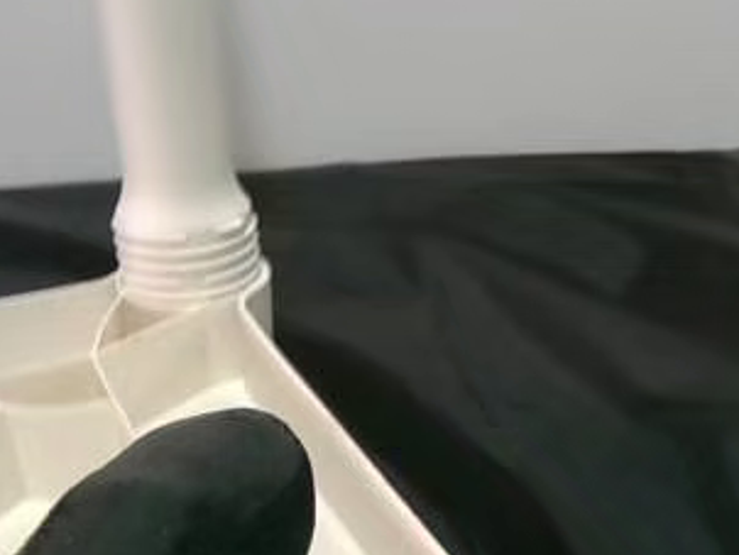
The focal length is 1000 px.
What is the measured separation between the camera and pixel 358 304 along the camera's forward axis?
0.420m

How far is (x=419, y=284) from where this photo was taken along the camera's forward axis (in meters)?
0.433

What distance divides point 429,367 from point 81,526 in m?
0.299

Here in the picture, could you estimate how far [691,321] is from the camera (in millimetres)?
387

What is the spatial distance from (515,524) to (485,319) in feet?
0.436

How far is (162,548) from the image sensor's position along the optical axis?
2.76 inches

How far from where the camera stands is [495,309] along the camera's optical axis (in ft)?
1.326

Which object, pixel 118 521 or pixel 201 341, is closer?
pixel 118 521

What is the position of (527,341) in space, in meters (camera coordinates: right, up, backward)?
(0.060, -0.024, -0.377)

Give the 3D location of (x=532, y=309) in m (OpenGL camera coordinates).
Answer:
(0.066, -0.013, -0.402)

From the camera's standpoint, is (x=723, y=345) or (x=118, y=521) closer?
(x=118, y=521)

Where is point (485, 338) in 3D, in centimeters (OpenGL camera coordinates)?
(4.5, -2.4, -38.2)

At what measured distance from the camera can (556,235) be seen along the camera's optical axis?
18.69 inches

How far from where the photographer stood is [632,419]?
32.3 cm

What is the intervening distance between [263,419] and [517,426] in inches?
9.33

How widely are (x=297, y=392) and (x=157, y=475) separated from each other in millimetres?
205

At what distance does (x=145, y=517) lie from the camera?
72 millimetres

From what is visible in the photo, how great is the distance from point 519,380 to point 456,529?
86 mm

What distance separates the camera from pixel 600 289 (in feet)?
1.367

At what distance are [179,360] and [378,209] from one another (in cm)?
23.4
